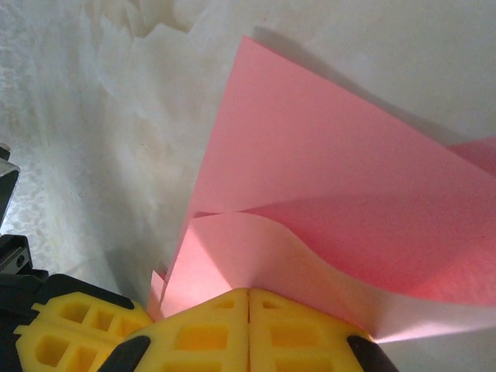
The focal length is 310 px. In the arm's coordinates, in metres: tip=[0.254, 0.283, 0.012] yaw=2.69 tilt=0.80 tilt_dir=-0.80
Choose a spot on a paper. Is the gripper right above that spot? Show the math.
Paper: pixel (395, 213)
Going straight down, the gripper lands at: (255, 301)
Offset right in the picture ≈ 0.038 m
Offset up in the picture ≈ 0.035 m
Picture right, in the arm's axes = (cos(yaw), sin(yaw)) = (cos(2.69), sin(2.69)) = (-0.900, 0.436)
Picture up, in the arm's axes = (-sin(yaw), cos(yaw)) = (-0.436, -0.900)
Move = offset right × picture right + offset up × picture up = 0.038 × (-0.900, 0.436) + 0.035 × (-0.436, -0.900) = (-0.049, -0.015) m
New position = tip + move = (0.254, 0.283) + (-0.049, -0.015) = (0.205, 0.268) m
Distance to move = √((-0.049)² + (-0.015)²) = 0.051 m
Lined up (within 0.02 m)? 0.051 ≥ 0.02, so no
